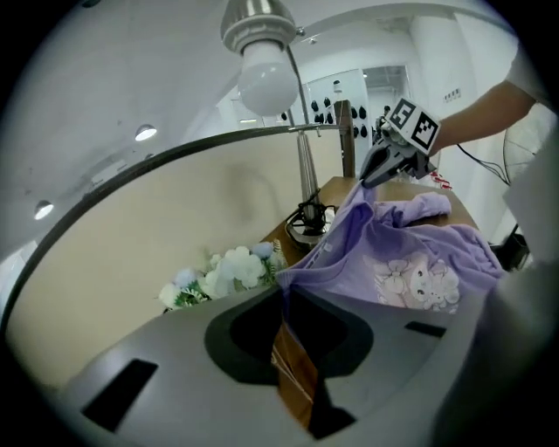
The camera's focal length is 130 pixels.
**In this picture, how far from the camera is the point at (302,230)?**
about 12.5 in

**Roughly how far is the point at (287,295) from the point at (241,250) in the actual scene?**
about 3.2 in

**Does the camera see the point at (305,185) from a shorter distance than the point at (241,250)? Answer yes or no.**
no

